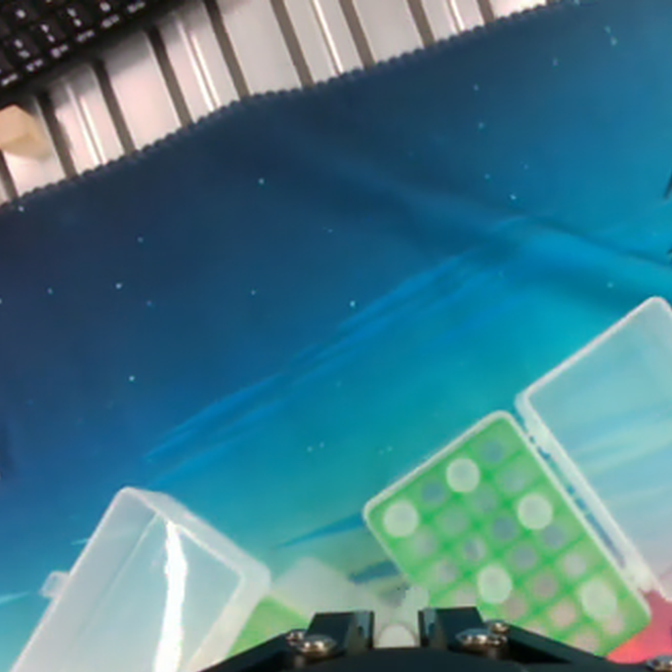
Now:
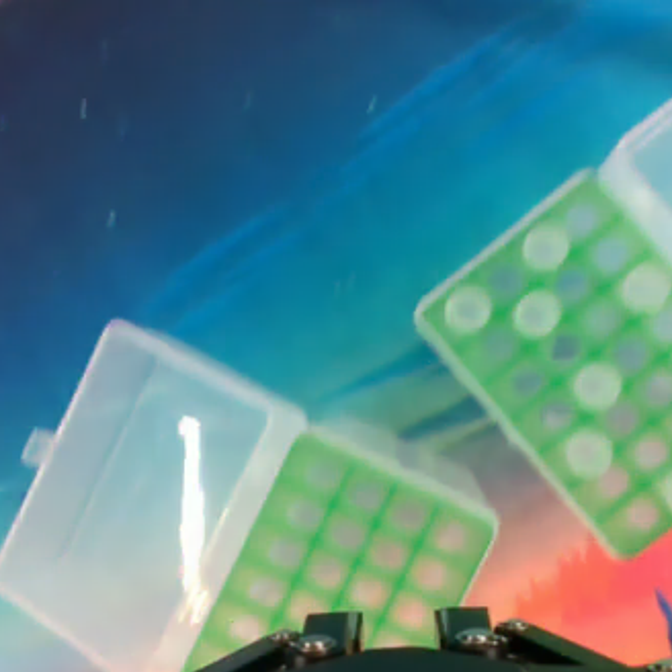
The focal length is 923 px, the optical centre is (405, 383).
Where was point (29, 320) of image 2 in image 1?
[54, 458]
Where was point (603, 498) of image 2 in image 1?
hidden
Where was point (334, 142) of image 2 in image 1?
[318, 336]
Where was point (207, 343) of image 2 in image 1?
[199, 489]
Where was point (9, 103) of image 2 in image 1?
[57, 282]
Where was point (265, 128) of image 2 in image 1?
[263, 320]
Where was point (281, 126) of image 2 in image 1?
[276, 319]
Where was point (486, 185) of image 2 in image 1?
[437, 381]
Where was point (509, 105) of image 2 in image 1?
[460, 320]
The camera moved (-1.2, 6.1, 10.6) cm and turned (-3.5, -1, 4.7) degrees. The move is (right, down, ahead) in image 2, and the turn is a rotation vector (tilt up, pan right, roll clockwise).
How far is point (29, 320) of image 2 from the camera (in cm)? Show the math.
Same point in image 1: (54, 458)
Lens distortion: small
Without the rotation = (54, 458) rotated by (3.5, 1, -4.7) degrees = (79, 429)
Shift in y = 429 - 320 = 109 px
Pixels from centre = 429 - 383 = 46 px
Depth = (focal length · move down - pixels from centre · move ahead) / shift = (923 · 6.1 - 46 · 10.6) / 109 = (5630.3 - 487.6) / 109 = 5142.7 / 109 = 47.2 cm
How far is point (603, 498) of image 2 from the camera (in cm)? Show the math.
Same point in image 1: hidden, so can't triangulate
Estimated depth ≈ 33.4 cm
